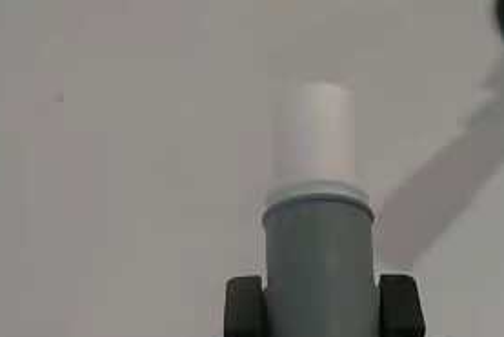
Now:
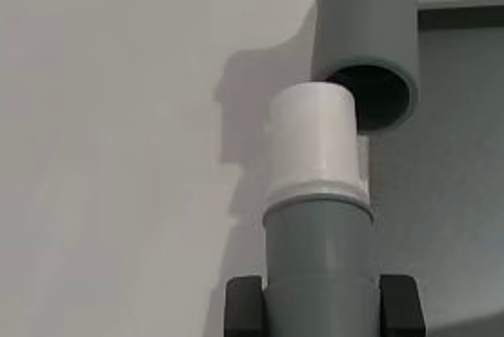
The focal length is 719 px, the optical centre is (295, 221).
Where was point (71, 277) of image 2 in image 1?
[423, 187]
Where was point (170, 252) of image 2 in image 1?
out of view
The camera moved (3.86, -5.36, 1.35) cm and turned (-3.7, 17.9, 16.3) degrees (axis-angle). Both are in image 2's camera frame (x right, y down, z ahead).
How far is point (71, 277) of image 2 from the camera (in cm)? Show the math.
In image 1: (423, 187)
Lens distortion: small
Corrected for the turn = (423, 187) rotated by (3.7, -17.9, -16.3) degrees = (178, 138)
Shift in y = 138 - 277 = -139 px
Pixels from centre = 138 - 221 = -83 px
Depth = (focal length · move down - pixels from centre · move ahead) / shift = (719 · (-5.36) - (-83) · 1.35) / (-139) = (-3853.84 - (-112.05)) / (-139) = -3741.79 / (-139) = 26.9 cm
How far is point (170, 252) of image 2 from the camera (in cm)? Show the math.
In image 1: out of view, so can't triangulate
Estimated depth ≈ 27.3 cm
